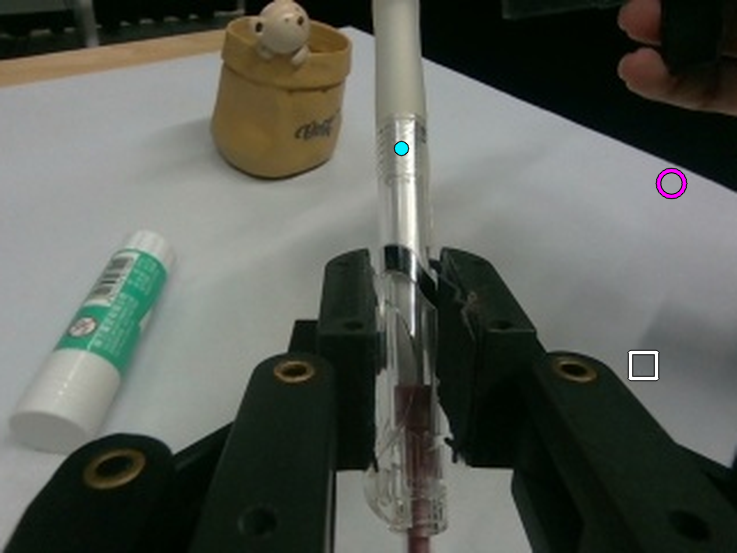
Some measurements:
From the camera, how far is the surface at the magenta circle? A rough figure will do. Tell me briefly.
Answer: Maybe 0.42 m.
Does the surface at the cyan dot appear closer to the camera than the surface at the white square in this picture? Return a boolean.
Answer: True
